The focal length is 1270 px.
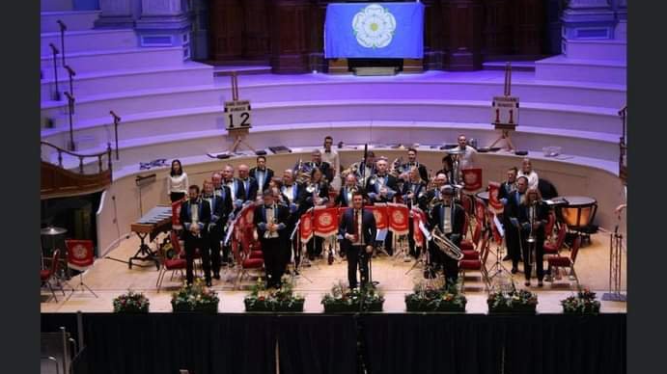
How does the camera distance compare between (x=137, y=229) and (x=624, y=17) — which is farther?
(x=624, y=17)

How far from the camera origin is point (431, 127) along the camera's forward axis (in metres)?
25.5

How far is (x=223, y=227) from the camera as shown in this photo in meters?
20.0

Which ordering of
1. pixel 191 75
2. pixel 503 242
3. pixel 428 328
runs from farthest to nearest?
pixel 191 75 > pixel 503 242 > pixel 428 328

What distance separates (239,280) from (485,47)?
35.9 ft

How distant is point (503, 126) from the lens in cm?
2433

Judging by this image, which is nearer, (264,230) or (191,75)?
(264,230)

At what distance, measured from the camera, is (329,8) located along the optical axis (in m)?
28.2

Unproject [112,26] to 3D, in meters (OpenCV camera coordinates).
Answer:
(-4.75, -3.46, 27.41)

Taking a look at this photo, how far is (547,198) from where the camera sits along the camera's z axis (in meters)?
23.1

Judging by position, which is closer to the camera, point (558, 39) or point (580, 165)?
point (580, 165)

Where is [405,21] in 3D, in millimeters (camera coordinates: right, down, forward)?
(1594, -3644, 28048)

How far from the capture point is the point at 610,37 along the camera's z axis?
26858mm

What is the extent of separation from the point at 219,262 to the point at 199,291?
2.16 metres

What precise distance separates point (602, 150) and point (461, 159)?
261 cm

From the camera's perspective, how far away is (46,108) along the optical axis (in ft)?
77.0

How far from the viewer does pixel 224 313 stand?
1798cm

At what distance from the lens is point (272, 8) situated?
28.6 meters

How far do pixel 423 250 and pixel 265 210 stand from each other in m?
3.07

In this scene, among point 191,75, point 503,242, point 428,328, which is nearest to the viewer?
point 428,328

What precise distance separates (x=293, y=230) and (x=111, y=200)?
361cm

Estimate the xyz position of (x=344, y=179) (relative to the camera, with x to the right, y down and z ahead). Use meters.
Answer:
(0.18, -0.12, 21.31)

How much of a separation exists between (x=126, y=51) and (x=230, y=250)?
22.2ft
